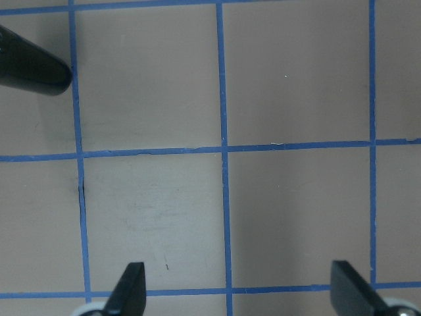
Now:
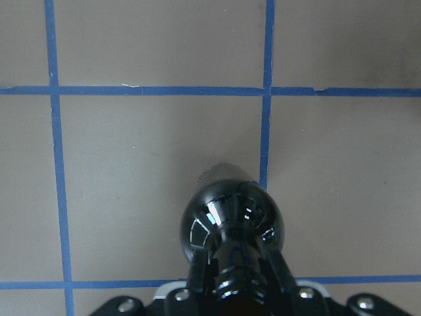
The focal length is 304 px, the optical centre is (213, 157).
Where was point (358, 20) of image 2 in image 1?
out of view
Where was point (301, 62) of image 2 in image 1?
[396, 121]
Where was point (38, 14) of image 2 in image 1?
[215, 100]
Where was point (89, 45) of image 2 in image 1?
[249, 118]
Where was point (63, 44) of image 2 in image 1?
[231, 118]
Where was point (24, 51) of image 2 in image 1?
[205, 124]
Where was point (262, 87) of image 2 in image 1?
[369, 140]
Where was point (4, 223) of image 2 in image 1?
[185, 244]
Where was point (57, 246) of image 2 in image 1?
[222, 261]
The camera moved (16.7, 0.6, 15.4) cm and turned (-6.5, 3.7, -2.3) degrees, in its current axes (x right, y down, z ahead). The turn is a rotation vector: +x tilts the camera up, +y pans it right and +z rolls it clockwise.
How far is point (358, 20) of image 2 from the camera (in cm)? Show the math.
Same point in image 1: out of view, so can't triangulate
Estimated depth ≈ 34.2 cm
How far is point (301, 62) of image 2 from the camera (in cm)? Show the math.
Same point in image 1: (396, 121)
Lens distortion: small
Without the rotation = (396, 121) rotated by (6.5, -3.7, 2.3) degrees = (375, 94)
Shift in x = 375 - 301 = 74 px
Pixels from centre = 375 - 213 = 162 px
Depth = (focal length × move right - pixels from centre × move ahead) / shift = (304 × 16.7 - 162 × 15.4) / 74 = (5076.8 - 2494.8) / 74 = 2582 / 74 = 34.9 cm
